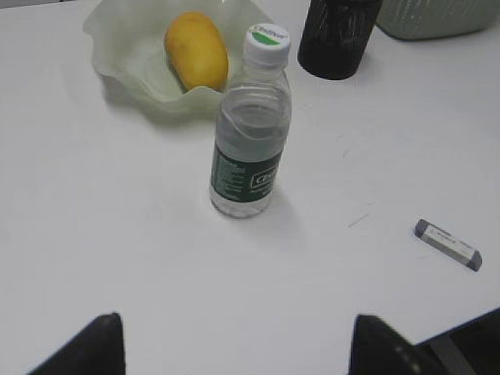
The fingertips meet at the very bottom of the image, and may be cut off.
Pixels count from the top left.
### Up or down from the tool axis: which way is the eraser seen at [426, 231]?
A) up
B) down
B)

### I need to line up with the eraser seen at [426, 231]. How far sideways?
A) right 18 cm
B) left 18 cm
A)

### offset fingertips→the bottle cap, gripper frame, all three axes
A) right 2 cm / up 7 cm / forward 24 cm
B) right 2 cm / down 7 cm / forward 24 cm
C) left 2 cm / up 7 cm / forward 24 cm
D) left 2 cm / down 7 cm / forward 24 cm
A)

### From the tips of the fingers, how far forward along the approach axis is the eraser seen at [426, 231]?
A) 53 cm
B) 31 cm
B)

